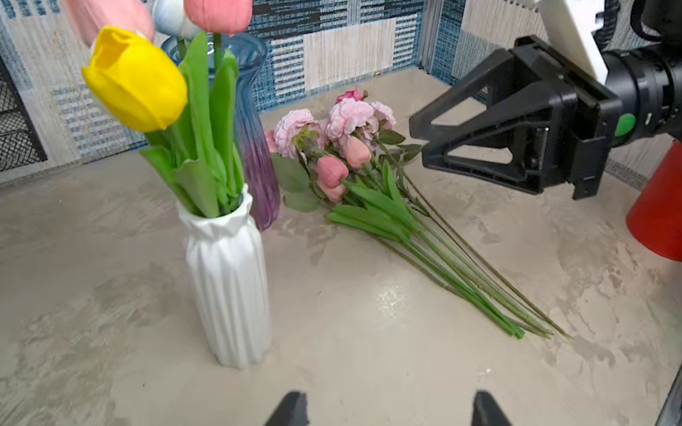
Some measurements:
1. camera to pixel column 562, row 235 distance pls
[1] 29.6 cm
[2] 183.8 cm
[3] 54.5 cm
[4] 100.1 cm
3
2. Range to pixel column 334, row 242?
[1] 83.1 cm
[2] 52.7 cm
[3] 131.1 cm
2
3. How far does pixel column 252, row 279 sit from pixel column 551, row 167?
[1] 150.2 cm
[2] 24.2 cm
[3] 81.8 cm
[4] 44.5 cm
2
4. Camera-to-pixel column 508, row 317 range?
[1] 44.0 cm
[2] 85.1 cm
1
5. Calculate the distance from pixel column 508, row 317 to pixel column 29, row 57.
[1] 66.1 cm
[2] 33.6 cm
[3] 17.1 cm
1
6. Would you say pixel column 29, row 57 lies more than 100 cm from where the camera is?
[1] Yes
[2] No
2
